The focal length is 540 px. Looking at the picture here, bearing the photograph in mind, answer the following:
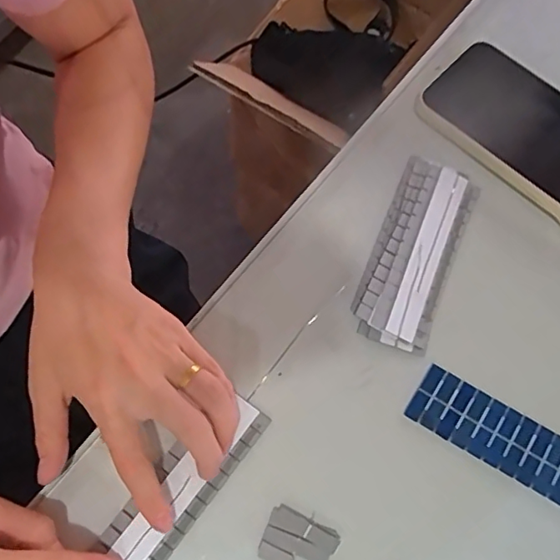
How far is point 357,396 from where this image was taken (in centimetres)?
32.9

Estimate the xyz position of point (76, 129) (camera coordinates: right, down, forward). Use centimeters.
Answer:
(-13.0, -9.2, 35.1)

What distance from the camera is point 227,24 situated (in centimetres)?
169.0

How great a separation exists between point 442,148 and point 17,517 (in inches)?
14.36

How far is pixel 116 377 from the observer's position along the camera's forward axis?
0.282 metres

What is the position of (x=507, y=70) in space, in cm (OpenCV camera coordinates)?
(16.3, -14.7, 43.0)

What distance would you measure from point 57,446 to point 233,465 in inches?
4.09

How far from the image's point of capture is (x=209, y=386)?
28.7cm

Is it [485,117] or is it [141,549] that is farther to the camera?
[485,117]

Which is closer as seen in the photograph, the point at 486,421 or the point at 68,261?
the point at 68,261

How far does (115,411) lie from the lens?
279 millimetres

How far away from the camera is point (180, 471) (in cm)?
30.3

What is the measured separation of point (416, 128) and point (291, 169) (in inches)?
20.57

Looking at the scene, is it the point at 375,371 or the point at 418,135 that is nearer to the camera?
the point at 375,371

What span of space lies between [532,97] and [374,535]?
0.332 metres

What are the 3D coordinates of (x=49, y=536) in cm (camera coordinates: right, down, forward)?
(-12.6, 14.0, 26.9)

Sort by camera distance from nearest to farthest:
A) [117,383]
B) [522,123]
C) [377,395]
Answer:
[117,383], [377,395], [522,123]

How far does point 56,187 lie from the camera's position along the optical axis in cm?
32.8

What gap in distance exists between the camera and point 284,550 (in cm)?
29.1

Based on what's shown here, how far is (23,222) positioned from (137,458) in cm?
23.3

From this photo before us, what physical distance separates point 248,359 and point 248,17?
1.564 m

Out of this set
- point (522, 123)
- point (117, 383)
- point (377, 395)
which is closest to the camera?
point (117, 383)

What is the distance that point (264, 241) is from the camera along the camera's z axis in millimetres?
375
